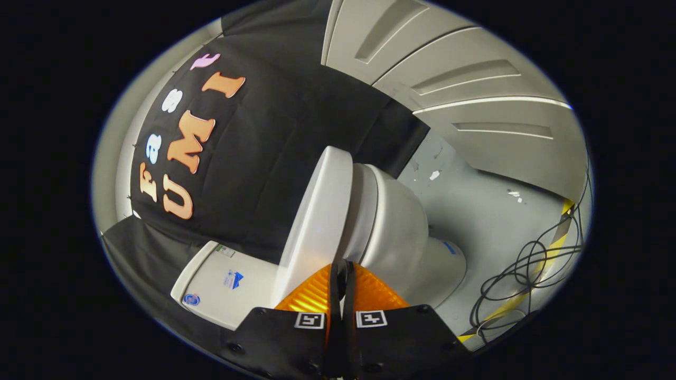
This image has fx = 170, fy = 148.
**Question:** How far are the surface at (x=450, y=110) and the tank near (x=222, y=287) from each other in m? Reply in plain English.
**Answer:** The estimated distance from the tank near (x=222, y=287) to the surface at (x=450, y=110) is 0.749 m.

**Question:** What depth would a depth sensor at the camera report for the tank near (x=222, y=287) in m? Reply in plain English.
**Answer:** The tank near (x=222, y=287) is at a depth of 0.345 m.

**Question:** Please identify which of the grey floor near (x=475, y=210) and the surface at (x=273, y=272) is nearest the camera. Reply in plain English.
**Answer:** Between the grey floor near (x=475, y=210) and the surface at (x=273, y=272), the one that comes first in depth is the grey floor near (x=475, y=210).

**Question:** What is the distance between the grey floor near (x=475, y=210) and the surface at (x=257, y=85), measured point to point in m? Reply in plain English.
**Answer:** Going straight from the grey floor near (x=475, y=210) to the surface at (x=257, y=85) covers 1.259 m.

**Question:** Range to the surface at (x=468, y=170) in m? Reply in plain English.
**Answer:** The surface at (x=468, y=170) lies at roughly 0.517 m from the camera.

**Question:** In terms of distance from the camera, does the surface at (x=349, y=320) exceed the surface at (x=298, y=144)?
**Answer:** no

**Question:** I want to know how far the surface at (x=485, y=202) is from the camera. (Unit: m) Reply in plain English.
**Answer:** The camera's distance to the surface at (x=485, y=202) comes out to 0.413 m.

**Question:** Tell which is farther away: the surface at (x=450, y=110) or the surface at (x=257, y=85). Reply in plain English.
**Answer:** Between the surface at (x=450, y=110) and the surface at (x=257, y=85), the more distant from the lens is the surface at (x=257, y=85).

